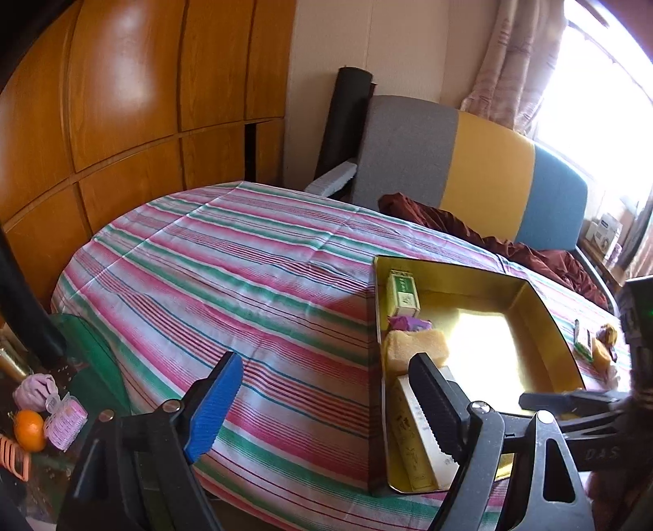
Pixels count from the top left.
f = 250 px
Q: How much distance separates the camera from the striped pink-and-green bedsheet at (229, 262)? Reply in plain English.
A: Estimated at 366 millimetres.
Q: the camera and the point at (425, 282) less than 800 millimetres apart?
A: Yes
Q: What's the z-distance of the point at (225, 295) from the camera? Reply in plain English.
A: Roughly 310 millimetres from the viewpoint.
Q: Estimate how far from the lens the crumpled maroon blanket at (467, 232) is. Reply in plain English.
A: Approximately 547 millimetres.
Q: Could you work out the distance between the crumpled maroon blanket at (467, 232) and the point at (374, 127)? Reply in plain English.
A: I'd say 642 millimetres.
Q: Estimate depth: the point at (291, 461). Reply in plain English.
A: It's roughly 166 millimetres from the lens.
